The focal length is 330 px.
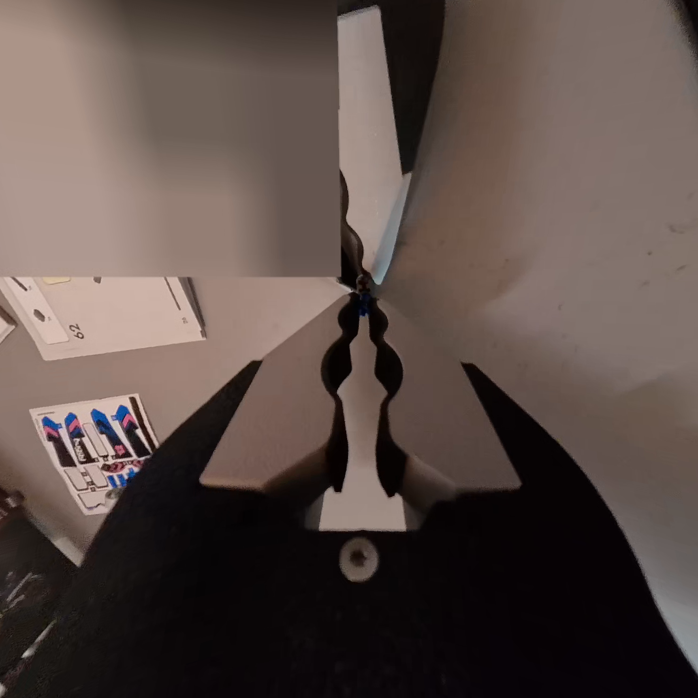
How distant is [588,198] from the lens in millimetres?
139

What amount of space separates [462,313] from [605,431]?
0.103 metres

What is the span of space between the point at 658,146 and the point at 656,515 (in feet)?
0.641

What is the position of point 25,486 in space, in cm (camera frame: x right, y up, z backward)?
(-22.6, -9.5, -24.4)

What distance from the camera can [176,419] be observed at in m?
0.208

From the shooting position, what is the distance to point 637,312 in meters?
0.151

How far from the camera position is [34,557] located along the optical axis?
0.241 m

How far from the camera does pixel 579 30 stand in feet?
0.393

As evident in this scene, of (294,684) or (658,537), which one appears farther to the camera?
(658,537)

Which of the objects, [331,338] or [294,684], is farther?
[331,338]

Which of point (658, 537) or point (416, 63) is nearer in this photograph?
point (416, 63)

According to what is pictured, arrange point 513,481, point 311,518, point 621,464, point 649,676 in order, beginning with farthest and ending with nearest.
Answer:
point 621,464
point 311,518
point 513,481
point 649,676

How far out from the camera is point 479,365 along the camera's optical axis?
17.1 cm

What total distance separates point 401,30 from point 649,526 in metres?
0.268

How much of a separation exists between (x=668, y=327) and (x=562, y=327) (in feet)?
0.160

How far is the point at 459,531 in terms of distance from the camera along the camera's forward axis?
58 millimetres

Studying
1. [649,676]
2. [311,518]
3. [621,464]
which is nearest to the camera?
[649,676]

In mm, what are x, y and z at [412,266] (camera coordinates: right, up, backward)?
(32, 41, -159)

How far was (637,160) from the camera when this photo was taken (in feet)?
0.430

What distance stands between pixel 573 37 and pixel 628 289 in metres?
0.109

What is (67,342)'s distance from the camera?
19.7 centimetres

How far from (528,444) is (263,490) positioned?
0.057 m

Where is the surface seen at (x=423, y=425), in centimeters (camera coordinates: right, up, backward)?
(1.8, -1.8, -7.7)
